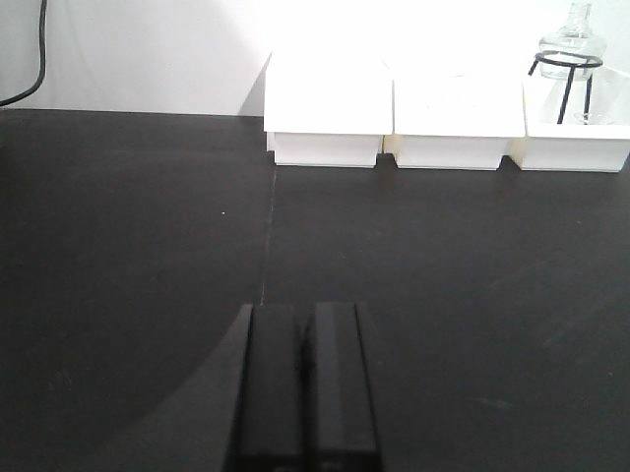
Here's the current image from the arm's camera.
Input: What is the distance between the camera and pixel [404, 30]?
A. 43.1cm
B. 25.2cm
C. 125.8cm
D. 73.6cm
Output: D
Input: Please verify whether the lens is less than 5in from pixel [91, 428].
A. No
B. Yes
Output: A
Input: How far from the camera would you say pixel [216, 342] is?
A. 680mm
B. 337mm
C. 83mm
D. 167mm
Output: B
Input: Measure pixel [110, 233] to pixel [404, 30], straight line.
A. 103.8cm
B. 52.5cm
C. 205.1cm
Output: B
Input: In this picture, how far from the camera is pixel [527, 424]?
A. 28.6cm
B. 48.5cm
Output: A
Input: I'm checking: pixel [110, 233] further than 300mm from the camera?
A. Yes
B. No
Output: A
